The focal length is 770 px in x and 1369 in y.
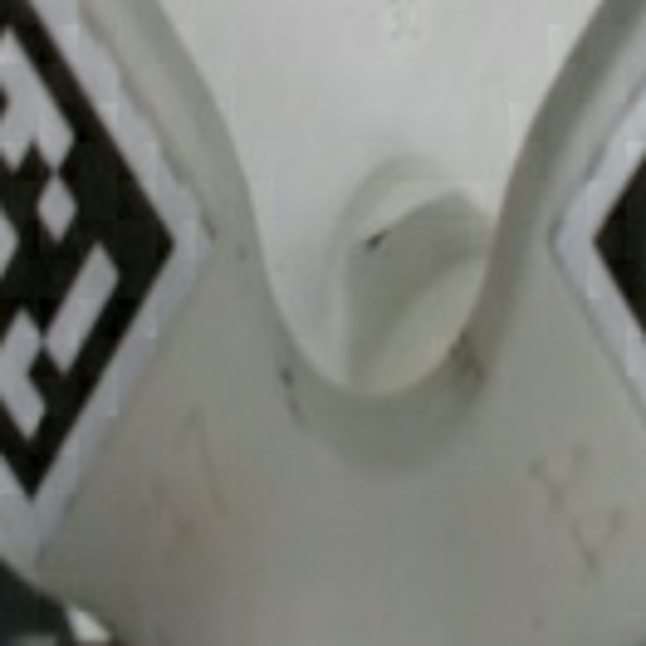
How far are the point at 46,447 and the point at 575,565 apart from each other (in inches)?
1.85

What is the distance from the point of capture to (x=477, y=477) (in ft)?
0.225

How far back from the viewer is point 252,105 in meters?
0.207

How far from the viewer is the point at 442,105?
8.21 inches

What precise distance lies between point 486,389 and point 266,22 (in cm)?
14.9

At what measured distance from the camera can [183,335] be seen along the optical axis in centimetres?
6.5

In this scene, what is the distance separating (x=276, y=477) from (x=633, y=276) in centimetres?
3.2

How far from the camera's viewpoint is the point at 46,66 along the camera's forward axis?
6.1cm

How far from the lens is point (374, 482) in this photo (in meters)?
0.069

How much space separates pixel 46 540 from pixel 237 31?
14.6 centimetres

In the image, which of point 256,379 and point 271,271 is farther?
point 271,271

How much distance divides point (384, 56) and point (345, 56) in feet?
0.035

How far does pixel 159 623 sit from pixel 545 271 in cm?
3.9

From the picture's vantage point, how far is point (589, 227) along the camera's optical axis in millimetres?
64

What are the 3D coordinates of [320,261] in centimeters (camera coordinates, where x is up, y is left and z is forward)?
(1.0, 0.1, 21.2)

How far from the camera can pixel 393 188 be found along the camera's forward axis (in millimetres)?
210

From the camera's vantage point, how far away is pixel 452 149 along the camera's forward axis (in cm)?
21.0

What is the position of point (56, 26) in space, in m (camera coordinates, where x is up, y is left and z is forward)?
(0.013, 0.021, 0.061)

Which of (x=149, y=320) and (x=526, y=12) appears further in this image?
(x=526, y=12)

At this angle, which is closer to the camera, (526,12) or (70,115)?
(70,115)

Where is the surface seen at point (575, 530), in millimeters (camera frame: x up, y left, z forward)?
(-10, -22, 69)
